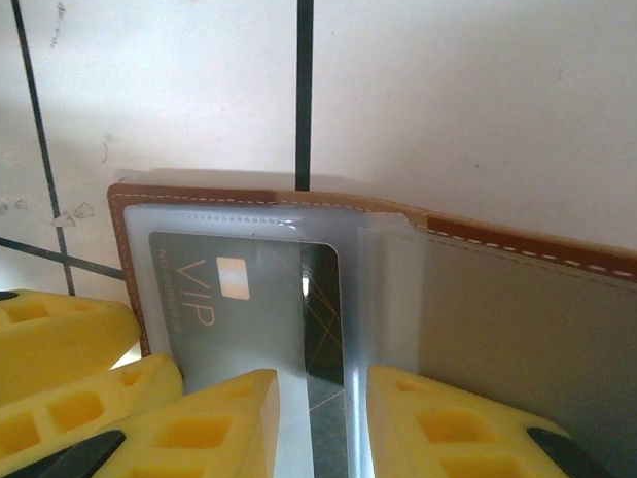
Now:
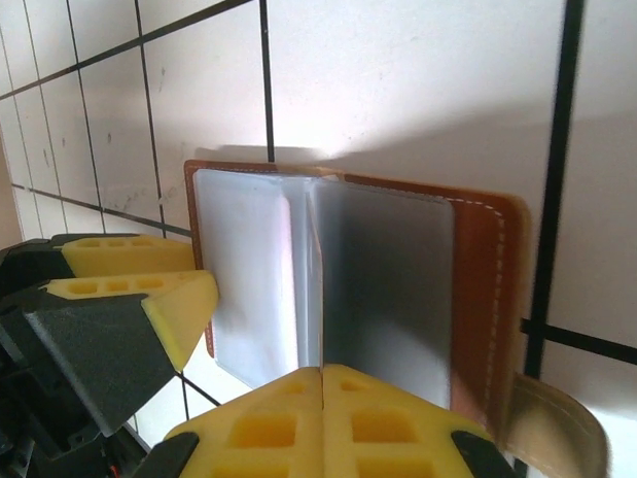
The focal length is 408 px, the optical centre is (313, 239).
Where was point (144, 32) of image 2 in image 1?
out of view
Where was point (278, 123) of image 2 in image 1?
[317, 127]
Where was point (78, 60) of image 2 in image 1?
out of view
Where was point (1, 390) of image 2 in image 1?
out of view
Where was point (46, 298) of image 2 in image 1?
out of view
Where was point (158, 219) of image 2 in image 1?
[55, 248]
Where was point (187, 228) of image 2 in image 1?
[117, 267]
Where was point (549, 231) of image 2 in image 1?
out of view
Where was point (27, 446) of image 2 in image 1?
out of view
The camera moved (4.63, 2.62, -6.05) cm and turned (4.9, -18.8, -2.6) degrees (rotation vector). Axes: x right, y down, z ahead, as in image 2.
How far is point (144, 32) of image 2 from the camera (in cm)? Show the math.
In image 1: out of view, so can't triangulate
Depth by eye: about 20.8 cm
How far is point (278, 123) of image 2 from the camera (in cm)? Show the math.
In image 1: (317, 127)
Lens distortion: small
Corrected for the turn = (317, 127) rotated by (-4.9, 18.8, 2.6) degrees = (460, 162)
Parallax in x = 460 - 278 = 182 px
Pixels from centre = 460 - 313 = 147 px
Depth = (focal length * move right - pixels from centre * move ahead) / parallax = (408 * 4.63 - 147 * (-6.05)) / 182 = (1889.04 - (-889.35)) / 182 = 2778.39 / 182 = 15.3 cm
